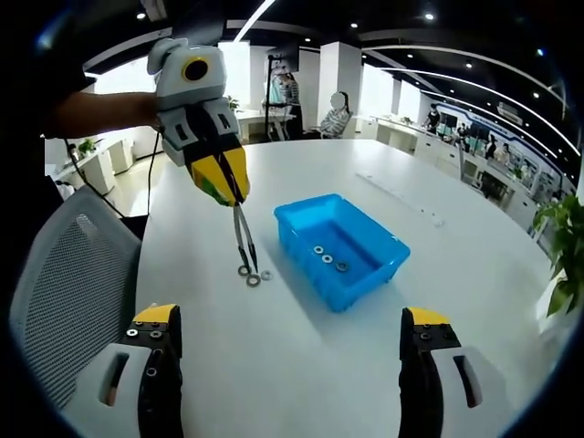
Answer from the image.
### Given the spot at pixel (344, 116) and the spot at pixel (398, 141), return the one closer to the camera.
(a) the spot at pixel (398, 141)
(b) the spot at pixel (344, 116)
b

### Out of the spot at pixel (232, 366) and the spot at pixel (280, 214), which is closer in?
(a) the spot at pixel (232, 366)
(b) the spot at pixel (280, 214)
a

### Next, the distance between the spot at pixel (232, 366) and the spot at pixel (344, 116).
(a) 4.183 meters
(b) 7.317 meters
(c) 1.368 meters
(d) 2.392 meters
d

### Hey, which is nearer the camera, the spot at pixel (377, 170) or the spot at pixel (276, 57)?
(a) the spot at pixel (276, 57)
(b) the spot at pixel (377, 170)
b

